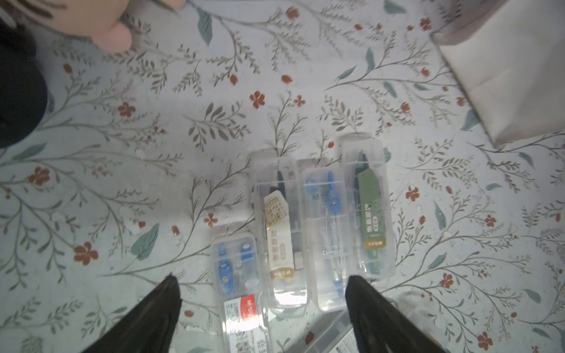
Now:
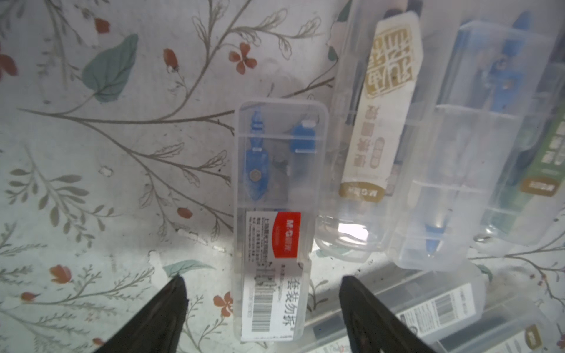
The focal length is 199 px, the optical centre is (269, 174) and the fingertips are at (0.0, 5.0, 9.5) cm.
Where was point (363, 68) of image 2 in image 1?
[264, 216]
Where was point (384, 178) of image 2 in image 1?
[290, 262]
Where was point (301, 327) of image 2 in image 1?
out of view
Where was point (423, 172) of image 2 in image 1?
[317, 249]
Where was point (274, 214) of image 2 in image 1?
[239, 299]
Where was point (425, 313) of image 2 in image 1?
[350, 342]
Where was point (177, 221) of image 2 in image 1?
[185, 320]
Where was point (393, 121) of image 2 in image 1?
[285, 234]
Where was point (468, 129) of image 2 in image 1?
[324, 226]
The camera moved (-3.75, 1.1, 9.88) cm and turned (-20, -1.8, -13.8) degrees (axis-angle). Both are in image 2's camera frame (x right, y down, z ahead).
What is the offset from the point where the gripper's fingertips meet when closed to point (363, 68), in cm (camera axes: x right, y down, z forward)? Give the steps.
Match in image 1: (264, 216)
Lens distortion: small
Corrected for the turn = (264, 216) rotated by (20, 1.8, 13.8) degrees = (269, 145)
Shift in x = 269 - 363 = -94 px
Pixels from centre = 269 - 269 = 0 px
Depth = (focal length * move right - pixels from centre * move ahead) / shift = (199 * (-3.75) - 0 * 9.88) / (-94) = (-746.25 - 0) / (-94) = -746.25 / (-94) = 7.9 cm
Right of the camera ≈ 3.8 cm
Down from the camera ≈ -4.0 cm
Offset = (right, down, depth) - fingertips = (3.8, -4.0, 7.9) - (0.0, 5.0, 9.5) = (3.8, -9.0, -1.6) cm
Between the fingers? no
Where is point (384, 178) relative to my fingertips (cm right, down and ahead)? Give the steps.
Match in image 1: (290, 262)
Lens distortion: small
Corrected for the turn = (290, 262) rotated by (20, 1.8, 13.8) degrees = (282, 191)
Shift in x = 282 - 384 = -102 px
Pixels from centre = 282 - 269 = 13 px
Depth = (focal length * move right - pixels from centre * move ahead) / shift = (199 * (-3.75) - 13 * 9.88) / (-102) = (-746.25 - 128.44) / (-102) = -874.69 / (-102) = 8.6 cm
Right of the camera = (x - centre x) * depth / focal length = (384 - 269) * 8.6 / 199 = 5.0 cm
Down from the camera = (y - centre y) * depth / focal length = (178 - 174) * 8.6 / 199 = 0.2 cm
Offset = (right, down, depth) - fingertips = (5.0, 0.2, 8.6) - (0.0, 5.0, 9.5) = (5.0, -4.8, -0.9) cm
Between the fingers? no
